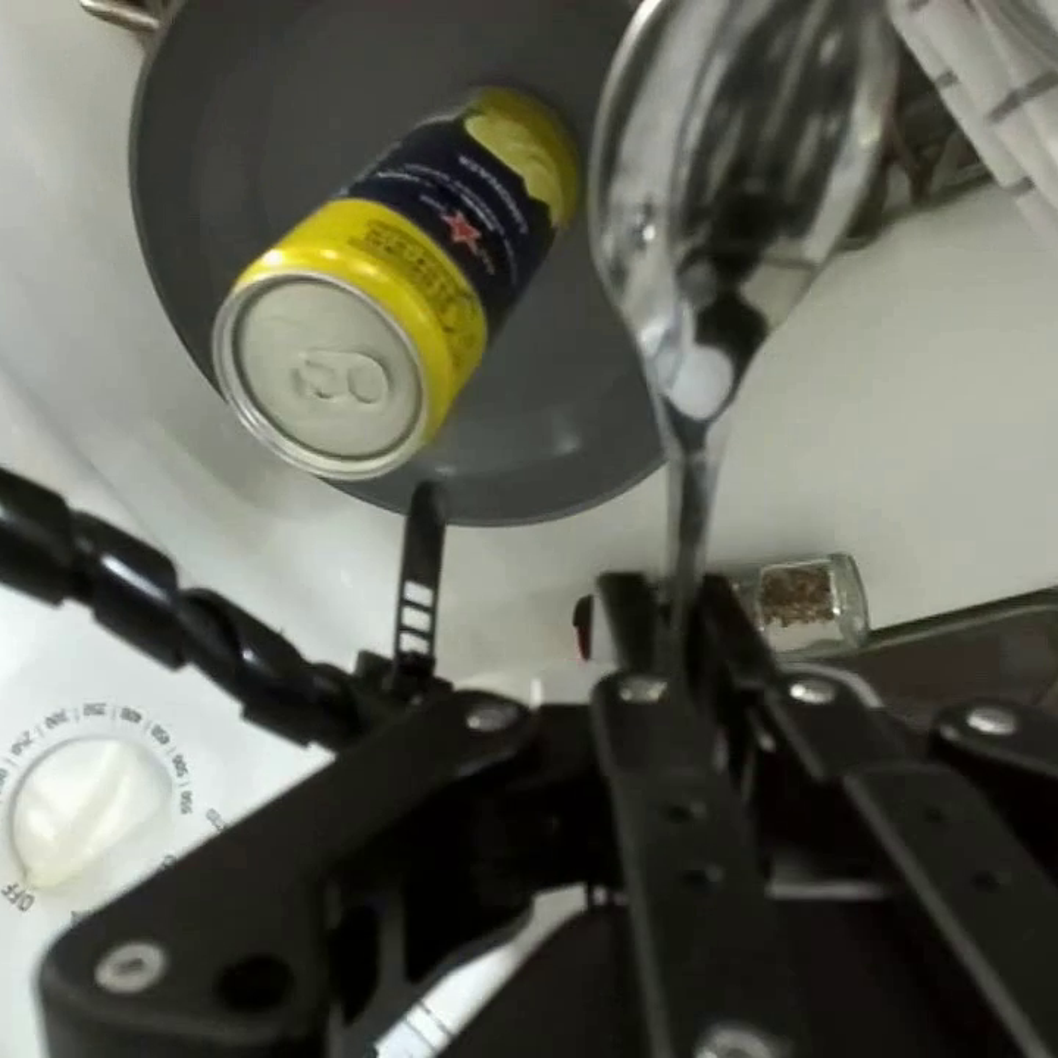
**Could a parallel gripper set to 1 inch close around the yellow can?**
no

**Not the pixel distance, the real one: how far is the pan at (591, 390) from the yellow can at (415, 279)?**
5.7 inches

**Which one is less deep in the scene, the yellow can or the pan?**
the yellow can

